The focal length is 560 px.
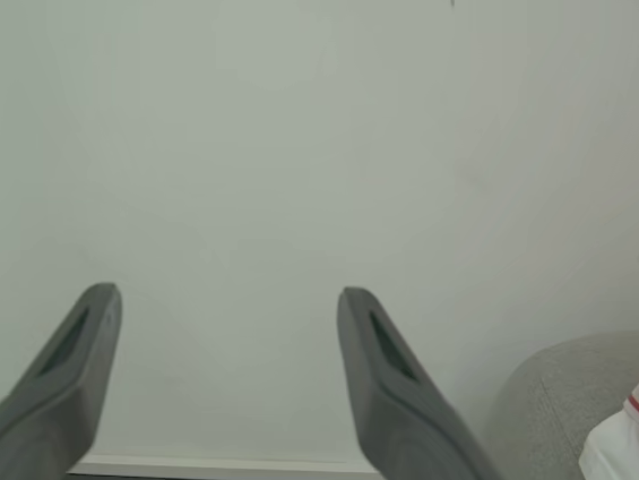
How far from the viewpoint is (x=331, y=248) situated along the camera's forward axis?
1.983 ft

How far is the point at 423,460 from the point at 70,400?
0.170 feet

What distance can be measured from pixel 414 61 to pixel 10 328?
574mm

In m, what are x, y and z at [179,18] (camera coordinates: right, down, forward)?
(-0.135, -0.212, 0.525)

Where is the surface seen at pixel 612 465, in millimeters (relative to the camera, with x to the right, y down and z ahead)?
(166, 130, 335)

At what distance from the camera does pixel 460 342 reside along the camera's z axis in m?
0.638

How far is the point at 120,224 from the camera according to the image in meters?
0.606

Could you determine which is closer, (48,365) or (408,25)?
(48,365)

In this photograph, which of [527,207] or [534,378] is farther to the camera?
[527,207]

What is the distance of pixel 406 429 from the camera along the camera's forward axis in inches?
3.24

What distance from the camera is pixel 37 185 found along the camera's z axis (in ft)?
1.943

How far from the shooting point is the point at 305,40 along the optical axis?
0.528 meters

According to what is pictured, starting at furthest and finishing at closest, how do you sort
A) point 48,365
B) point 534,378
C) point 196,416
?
point 196,416
point 534,378
point 48,365

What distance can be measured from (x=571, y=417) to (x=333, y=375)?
0.307 m

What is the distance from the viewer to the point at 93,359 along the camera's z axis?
87 mm

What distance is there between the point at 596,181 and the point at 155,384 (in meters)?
0.542

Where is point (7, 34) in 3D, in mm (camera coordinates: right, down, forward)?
(-318, -212, 534)

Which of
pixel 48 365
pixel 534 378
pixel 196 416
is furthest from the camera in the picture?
pixel 196 416

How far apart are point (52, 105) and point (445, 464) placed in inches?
23.40

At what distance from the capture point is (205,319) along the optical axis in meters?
0.646

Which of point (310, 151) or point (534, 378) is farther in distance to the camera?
point (310, 151)

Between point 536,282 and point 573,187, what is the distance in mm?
103

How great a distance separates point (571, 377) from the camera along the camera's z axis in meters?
0.440
